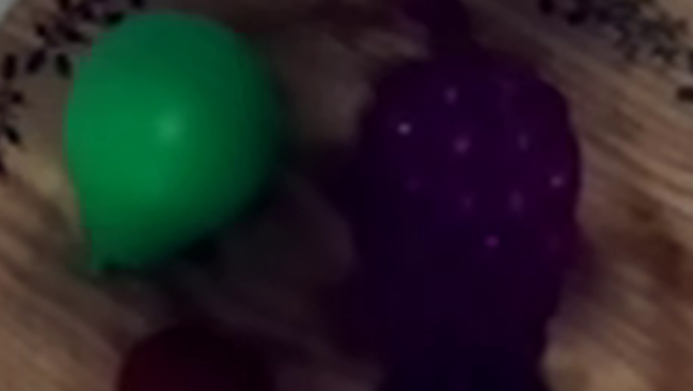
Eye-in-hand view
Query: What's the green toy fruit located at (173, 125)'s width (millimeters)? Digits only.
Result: 60
